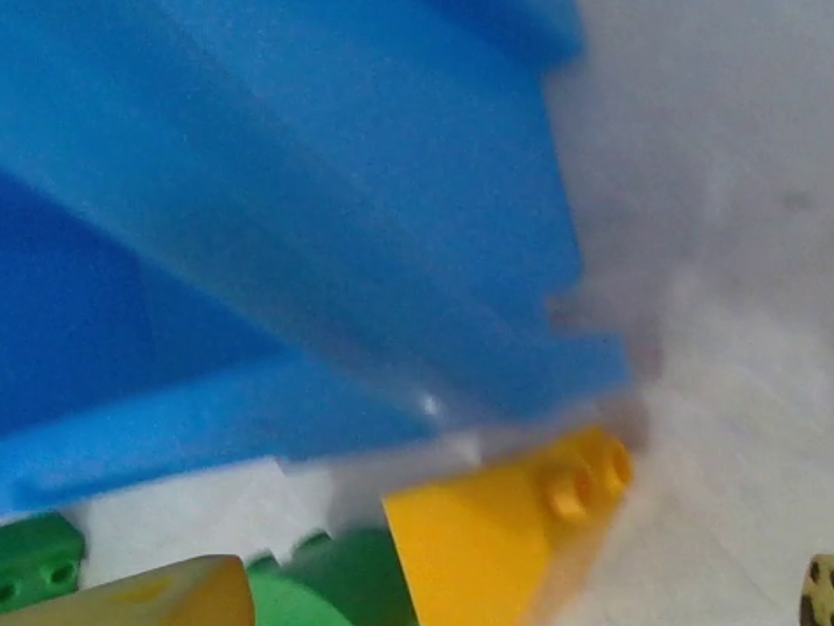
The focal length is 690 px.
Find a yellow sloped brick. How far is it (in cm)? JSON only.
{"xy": [497, 560], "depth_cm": 10.5}
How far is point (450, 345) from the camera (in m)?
0.076
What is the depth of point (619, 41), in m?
0.123
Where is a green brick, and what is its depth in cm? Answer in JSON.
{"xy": [322, 618], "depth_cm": 12.4}
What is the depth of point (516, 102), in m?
0.117
